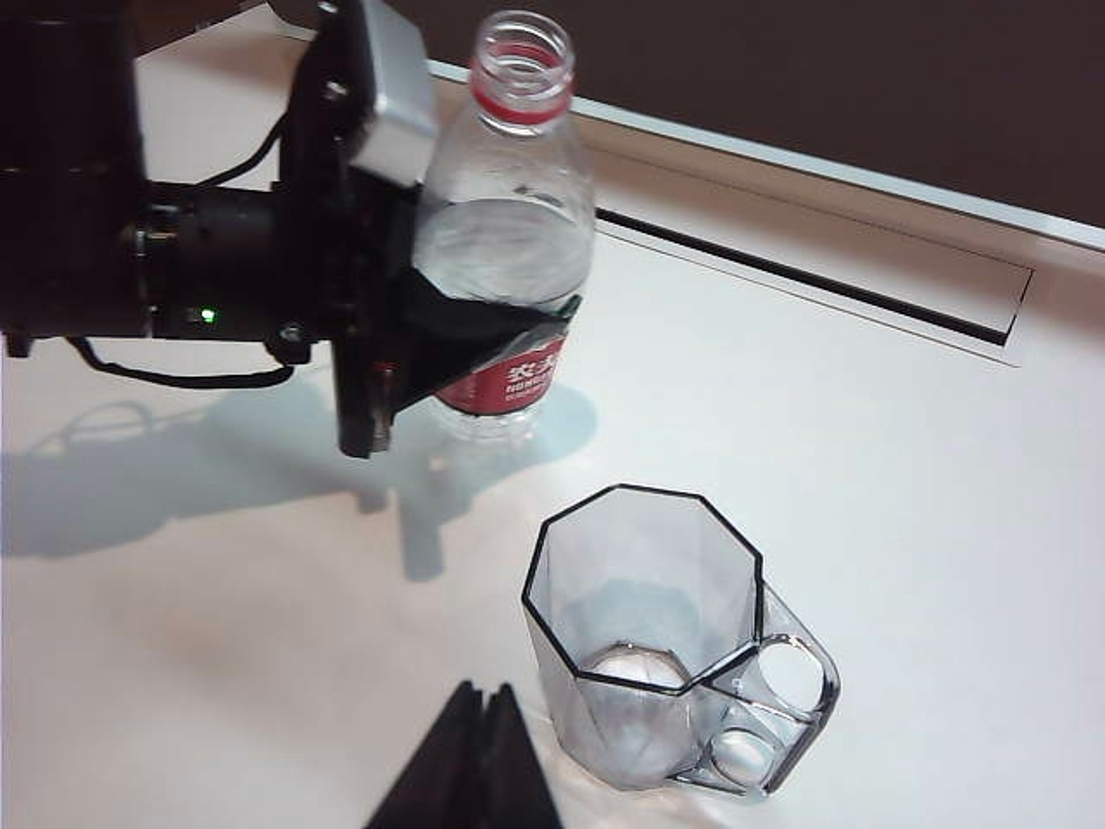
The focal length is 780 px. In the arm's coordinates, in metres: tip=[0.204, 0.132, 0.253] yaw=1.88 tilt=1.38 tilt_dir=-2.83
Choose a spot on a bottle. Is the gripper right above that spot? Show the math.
Bottle: at (505, 232)
Spot straight below the gripper: below the image
Gap right in the image: about -0.016 m
Gap up in the image: about 0.205 m
Image right, in the arm's axes = (cos(yaw), sin(yaw)) = (cos(1.88), sin(1.88)) = (-0.304, 0.953)
Image up, in the arm's axes = (-sin(yaw), cos(yaw)) = (-0.953, -0.304)
Move = gap right * image right + gap up * image up = -0.016 * (-0.304, 0.953) + 0.205 * (-0.953, -0.304) = (-0.191, -0.078) m
New position = tip + move = (0.204, 0.132) + (-0.191, -0.078) = (0.013, 0.054) m
Length of the move = sqrt((-0.191)^2 + (-0.078)^2) = 0.206 m
Lined up (within 0.02 m)? 0.206 >= 0.02, so no
